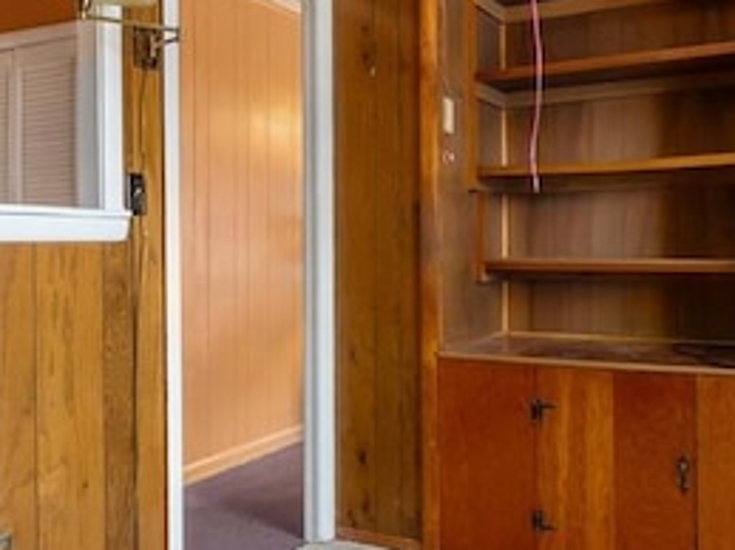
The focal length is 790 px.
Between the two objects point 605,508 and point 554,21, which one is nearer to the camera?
point 605,508

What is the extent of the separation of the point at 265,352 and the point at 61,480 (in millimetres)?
2357

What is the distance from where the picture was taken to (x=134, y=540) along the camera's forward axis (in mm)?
2097

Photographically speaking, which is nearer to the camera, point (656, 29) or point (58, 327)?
point (58, 327)

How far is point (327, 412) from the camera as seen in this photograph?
9.38ft

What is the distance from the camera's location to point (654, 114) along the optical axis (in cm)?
273

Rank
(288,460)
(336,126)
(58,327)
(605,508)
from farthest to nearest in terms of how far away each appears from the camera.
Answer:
(288,460)
(336,126)
(605,508)
(58,327)

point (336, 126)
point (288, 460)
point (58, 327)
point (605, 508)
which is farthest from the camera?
point (288, 460)

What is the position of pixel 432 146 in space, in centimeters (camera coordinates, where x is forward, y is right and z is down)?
(263, 23, -44)

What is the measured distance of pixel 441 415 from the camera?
2650mm

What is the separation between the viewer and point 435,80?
2.62m

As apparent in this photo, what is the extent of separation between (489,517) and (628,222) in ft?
3.74

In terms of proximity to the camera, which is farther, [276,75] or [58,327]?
[276,75]

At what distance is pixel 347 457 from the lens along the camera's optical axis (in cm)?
288

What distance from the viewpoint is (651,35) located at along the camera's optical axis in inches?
108

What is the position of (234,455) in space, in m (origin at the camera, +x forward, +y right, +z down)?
(3.98, -0.65, 0.89)

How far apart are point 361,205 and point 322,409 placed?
748mm

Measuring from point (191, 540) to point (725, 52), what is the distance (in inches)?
96.4

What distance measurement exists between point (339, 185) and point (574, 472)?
50.0 inches

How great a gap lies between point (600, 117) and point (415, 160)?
72cm

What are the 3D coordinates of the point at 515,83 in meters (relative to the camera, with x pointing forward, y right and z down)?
(2.85, 0.55, -0.71)

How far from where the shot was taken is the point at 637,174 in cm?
253

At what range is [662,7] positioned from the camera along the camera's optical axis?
8.87ft
